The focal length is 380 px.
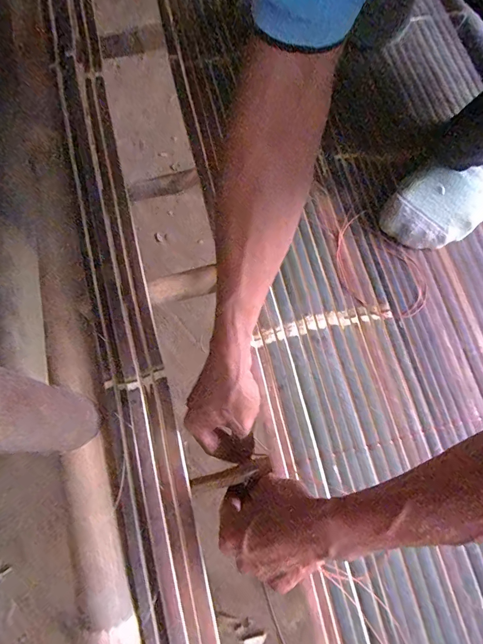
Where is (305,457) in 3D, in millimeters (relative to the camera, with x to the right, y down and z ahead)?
(66, 142, 395)

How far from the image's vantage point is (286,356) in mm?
421

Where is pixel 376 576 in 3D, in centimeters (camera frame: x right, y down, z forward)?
(13.1, 24.8, 36.9)

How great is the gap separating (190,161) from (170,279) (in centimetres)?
59.6

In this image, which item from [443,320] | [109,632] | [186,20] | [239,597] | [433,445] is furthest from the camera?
[239,597]

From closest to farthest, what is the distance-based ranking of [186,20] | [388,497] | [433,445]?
[388,497] → [433,445] → [186,20]

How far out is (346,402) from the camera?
1.353 feet

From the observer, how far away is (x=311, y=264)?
45.3 centimetres

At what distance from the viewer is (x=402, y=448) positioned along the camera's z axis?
396 millimetres

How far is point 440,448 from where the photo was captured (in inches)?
15.68

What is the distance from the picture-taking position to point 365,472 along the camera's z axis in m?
0.39

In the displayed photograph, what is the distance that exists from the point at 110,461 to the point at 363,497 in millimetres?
254

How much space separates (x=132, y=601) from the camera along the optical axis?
36.0cm

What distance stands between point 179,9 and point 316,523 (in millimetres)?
706

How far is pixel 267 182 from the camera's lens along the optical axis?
0.31m

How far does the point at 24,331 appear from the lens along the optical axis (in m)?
0.31

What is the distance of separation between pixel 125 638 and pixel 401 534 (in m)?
0.27

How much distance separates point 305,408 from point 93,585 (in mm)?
264

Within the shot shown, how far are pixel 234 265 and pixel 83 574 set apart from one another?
32.0cm

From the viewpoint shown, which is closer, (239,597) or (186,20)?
(186,20)

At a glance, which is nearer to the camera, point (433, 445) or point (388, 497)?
point (388, 497)

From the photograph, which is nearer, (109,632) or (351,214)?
(109,632)

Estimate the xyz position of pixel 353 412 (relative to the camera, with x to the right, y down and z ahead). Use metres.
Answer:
(0.121, 0.098, 0.410)
